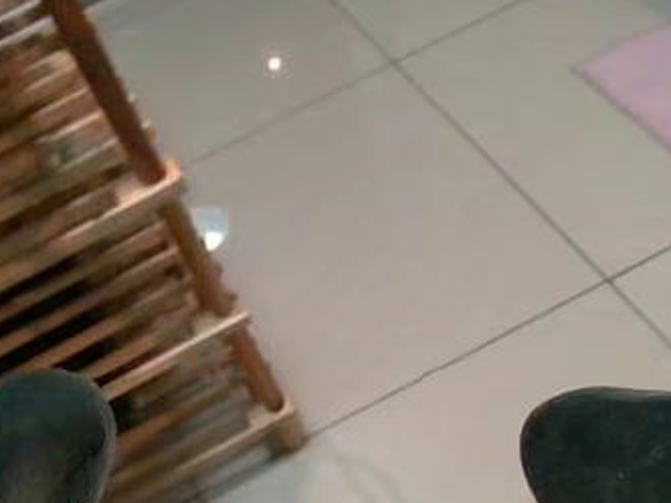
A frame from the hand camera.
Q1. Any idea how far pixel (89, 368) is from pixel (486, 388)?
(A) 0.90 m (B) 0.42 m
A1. B

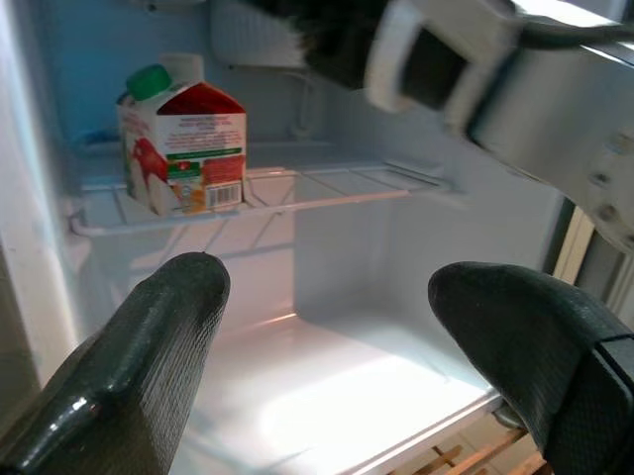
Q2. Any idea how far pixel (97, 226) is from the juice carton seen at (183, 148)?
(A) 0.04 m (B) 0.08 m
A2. B

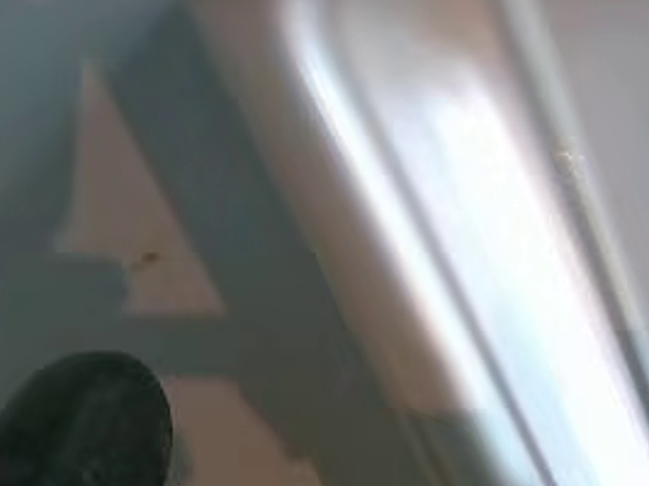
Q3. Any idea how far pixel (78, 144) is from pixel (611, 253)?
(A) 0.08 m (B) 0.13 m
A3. A

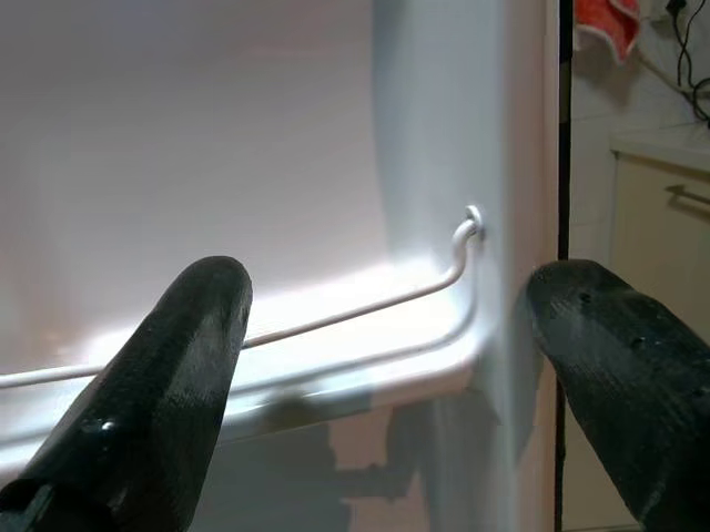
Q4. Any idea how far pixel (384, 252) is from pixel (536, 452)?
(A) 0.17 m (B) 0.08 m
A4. B

